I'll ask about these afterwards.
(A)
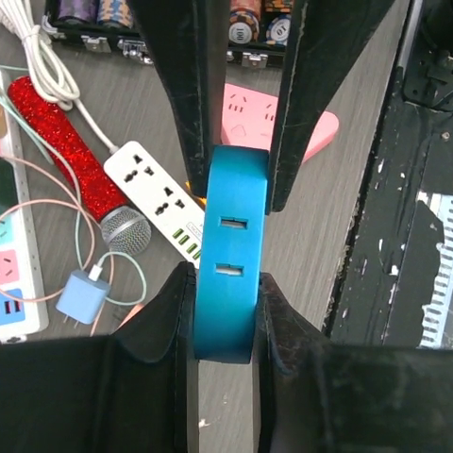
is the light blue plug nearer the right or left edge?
left
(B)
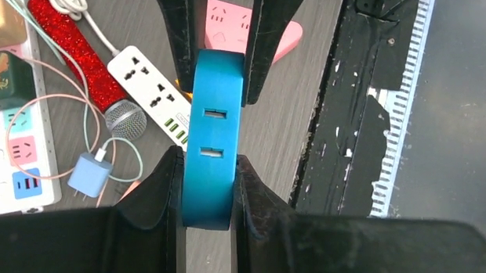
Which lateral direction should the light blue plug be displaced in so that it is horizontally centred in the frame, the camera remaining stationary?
right
